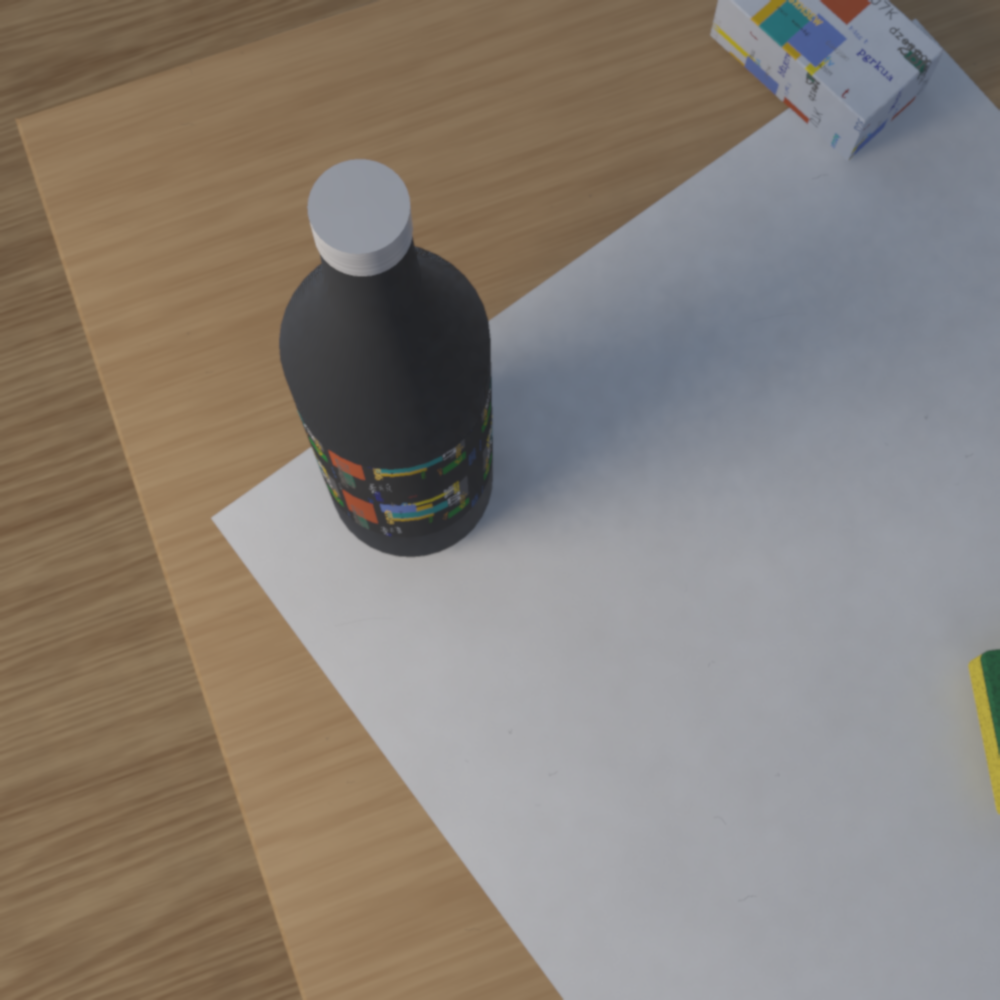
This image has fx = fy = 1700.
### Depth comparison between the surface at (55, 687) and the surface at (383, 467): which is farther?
The surface at (55, 687).

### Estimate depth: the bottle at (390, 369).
57.1 cm.

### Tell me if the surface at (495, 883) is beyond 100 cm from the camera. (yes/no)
No.

